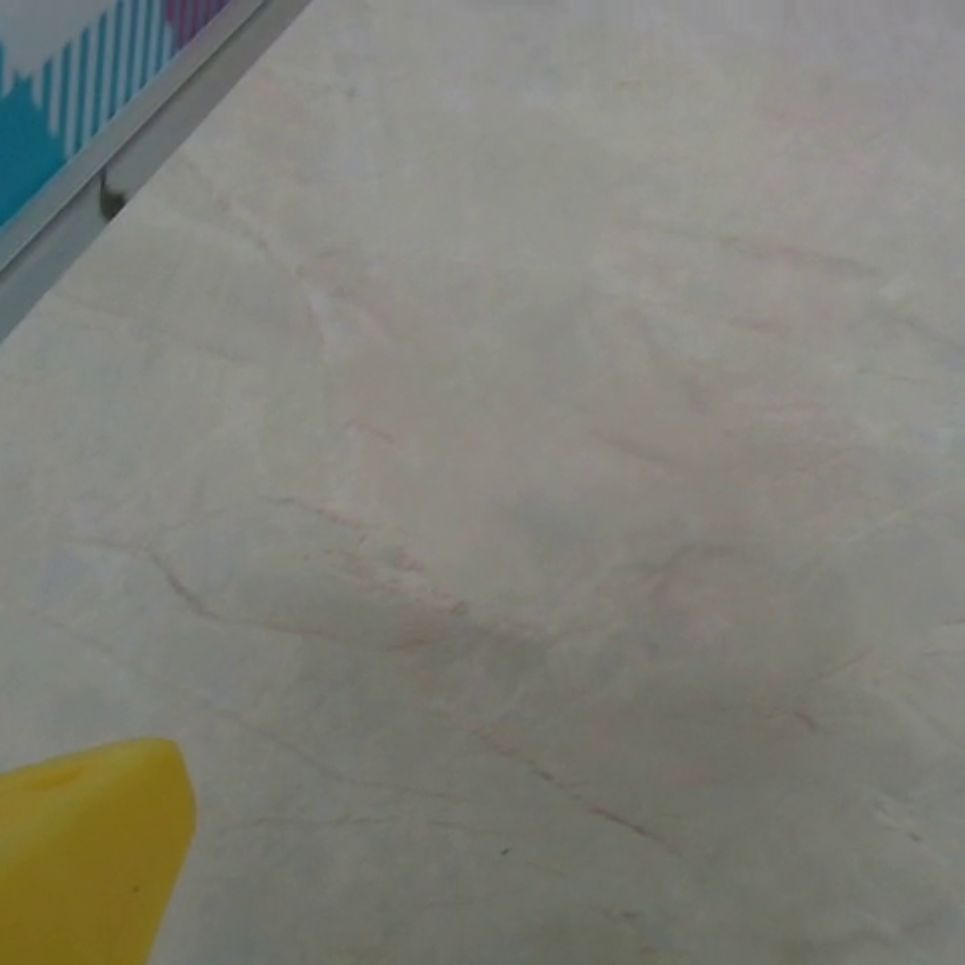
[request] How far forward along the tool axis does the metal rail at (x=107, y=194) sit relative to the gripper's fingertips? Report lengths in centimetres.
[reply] 20.7 centimetres.
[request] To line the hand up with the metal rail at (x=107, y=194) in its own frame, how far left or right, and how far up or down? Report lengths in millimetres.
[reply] Left: 156 millimetres, then up: 45 millimetres.
